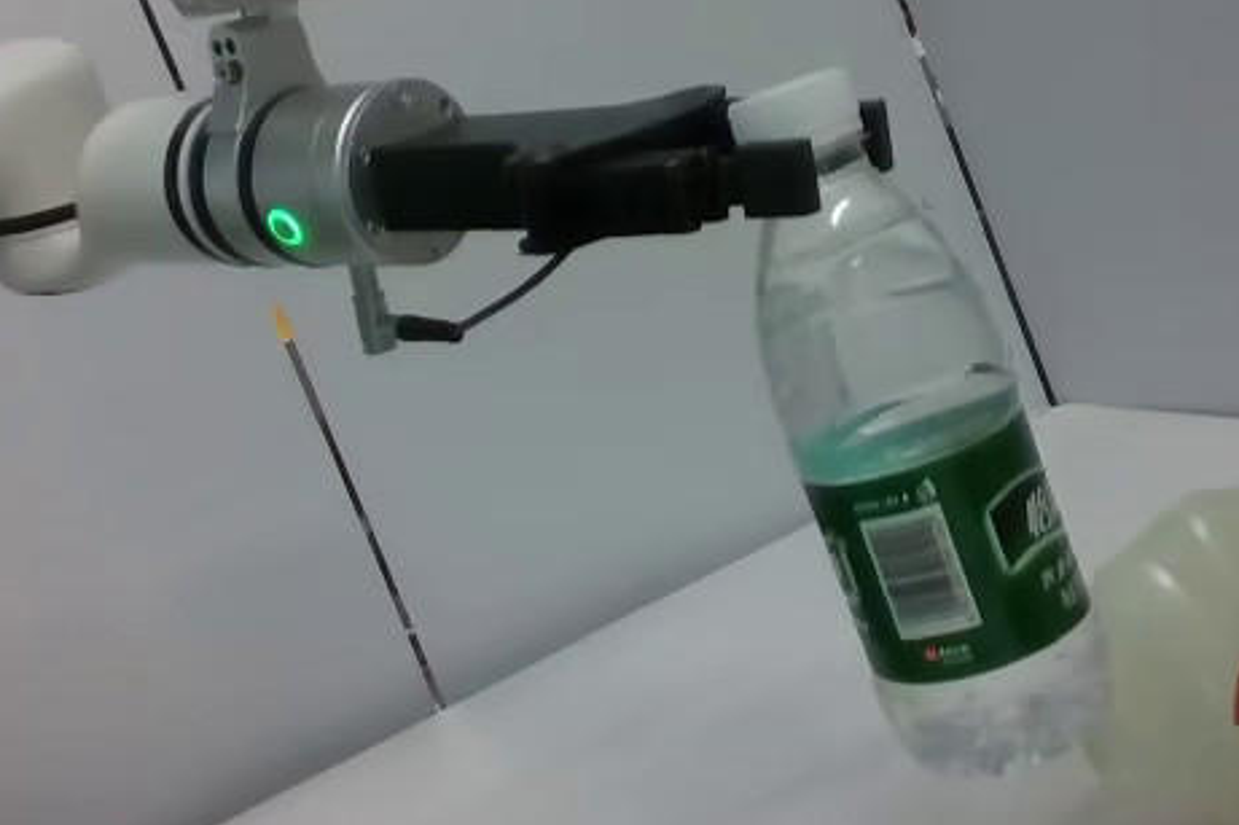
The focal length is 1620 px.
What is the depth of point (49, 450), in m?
0.860
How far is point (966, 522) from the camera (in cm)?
42.1
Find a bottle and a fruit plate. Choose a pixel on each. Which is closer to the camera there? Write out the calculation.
Bottle: pixel (882, 348), depth ≈ 42.3 cm
Fruit plate: pixel (1210, 576), depth ≈ 56.0 cm
Comparison: 42.3 < 56.0
Answer: bottle
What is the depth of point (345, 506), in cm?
90.6
